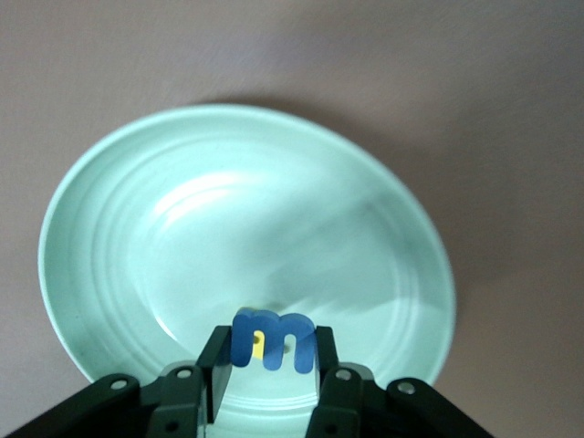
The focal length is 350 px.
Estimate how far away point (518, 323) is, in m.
0.183
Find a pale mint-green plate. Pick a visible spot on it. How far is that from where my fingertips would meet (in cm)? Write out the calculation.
Where the fingertips would meet: at (272, 356), depth ≈ 16.4 cm
Pale mint-green plate: at (205, 212), depth ≈ 17.5 cm
Forward = object depth − fingertip depth = 17.5 − 16.4 = 1.1 cm
Right of the fingertips ≈ -3.4 cm
Down from the fingertips ≈ -6.8 cm
Straight-line distance = √(forward² + right² + down²) = √(1.1² + (-3.4)² + (-6.8)²) = 7.7 cm
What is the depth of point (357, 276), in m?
0.178
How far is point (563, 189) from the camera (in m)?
0.155
